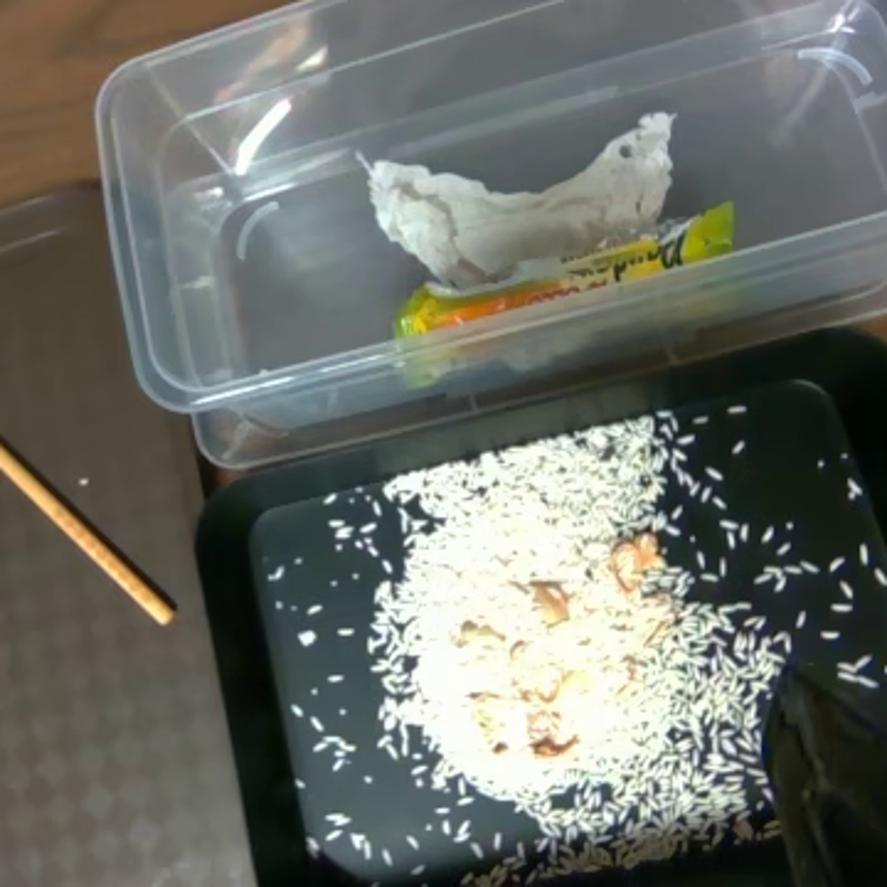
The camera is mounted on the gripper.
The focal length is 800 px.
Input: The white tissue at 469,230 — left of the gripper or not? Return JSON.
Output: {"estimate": false}
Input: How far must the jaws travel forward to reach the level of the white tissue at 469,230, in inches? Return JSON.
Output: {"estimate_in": 10}
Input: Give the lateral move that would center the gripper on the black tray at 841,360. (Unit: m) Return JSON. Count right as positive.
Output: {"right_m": 0.18}
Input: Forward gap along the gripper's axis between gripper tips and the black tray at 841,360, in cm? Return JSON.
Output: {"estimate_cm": 22}
